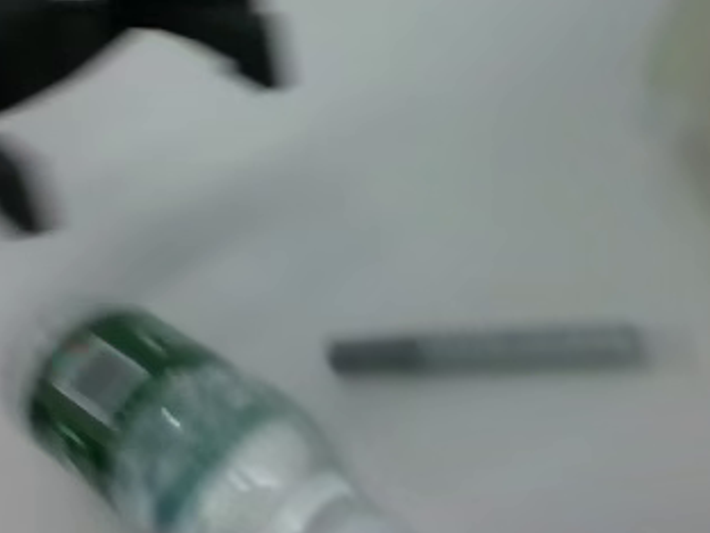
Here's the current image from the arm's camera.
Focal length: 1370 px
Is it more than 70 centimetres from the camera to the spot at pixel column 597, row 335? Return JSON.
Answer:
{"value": false}
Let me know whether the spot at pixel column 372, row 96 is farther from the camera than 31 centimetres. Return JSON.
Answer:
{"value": true}
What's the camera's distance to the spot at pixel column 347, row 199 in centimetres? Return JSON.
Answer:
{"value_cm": 57.9}
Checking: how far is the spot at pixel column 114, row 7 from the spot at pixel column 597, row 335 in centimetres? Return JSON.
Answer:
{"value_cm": 19.3}
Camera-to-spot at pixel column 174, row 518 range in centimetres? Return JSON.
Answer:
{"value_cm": 42.4}
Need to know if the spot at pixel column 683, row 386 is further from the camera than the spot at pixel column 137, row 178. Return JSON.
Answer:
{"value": false}
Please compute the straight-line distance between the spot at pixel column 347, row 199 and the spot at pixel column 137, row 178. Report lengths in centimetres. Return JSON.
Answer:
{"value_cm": 11.6}
